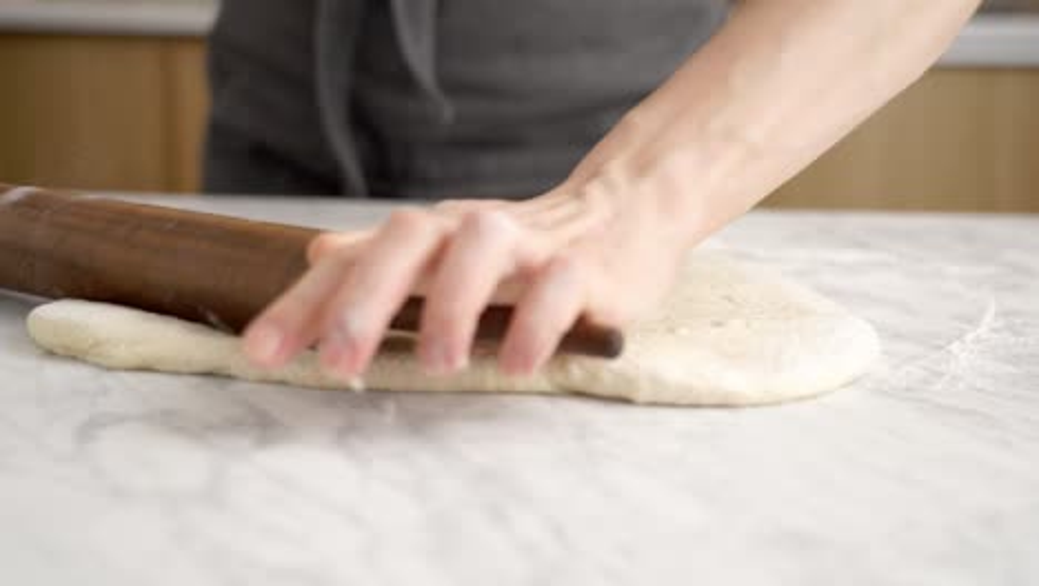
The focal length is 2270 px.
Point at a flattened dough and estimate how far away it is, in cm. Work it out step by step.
Pixel: (656, 365)
Opposite edges: (43, 345), (875, 345)
Size in pixels = 875 − 43 = 832 px
True size ≈ 32.0 cm
Distance from the camera = focal length × true size / size in pixels = 2270 × 32.0 / 832 = 87.3 cm
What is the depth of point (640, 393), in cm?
83.4
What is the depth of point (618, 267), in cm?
83.8
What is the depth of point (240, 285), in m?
0.859
